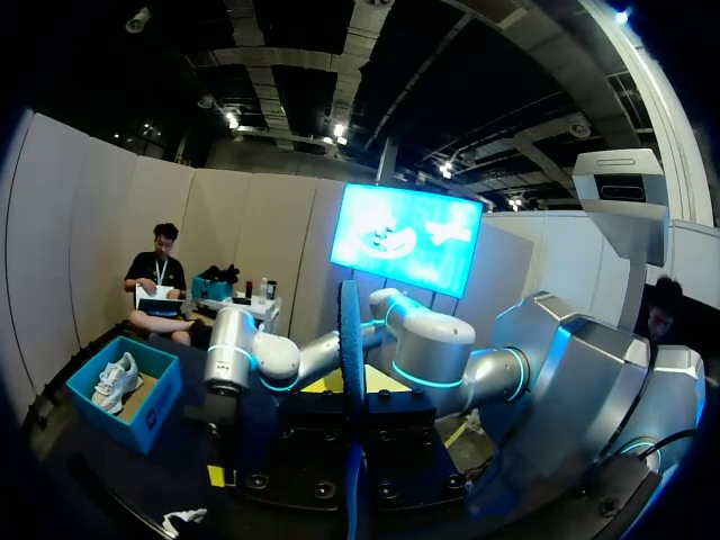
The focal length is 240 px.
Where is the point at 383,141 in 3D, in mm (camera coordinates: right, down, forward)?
(677, -3606, 5638)

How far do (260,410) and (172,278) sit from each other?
152.0 centimetres

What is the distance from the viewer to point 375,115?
462.9 cm

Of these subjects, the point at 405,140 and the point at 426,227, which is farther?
the point at 405,140

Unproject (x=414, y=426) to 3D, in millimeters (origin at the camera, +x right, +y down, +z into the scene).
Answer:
(20, 54, 71)

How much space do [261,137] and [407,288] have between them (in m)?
6.56

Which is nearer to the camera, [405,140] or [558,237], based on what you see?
[558,237]

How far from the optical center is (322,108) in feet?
14.93

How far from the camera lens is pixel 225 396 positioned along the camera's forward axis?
347 millimetres

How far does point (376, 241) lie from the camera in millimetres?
1715

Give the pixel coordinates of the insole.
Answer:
(350,372)

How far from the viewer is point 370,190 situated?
1.69 metres

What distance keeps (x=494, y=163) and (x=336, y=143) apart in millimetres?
4321

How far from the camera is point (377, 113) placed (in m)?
4.52

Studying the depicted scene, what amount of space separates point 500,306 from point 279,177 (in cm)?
266.6

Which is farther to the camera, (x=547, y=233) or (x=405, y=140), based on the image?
(x=405, y=140)

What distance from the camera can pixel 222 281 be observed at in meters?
1.72

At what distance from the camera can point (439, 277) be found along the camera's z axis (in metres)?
1.51
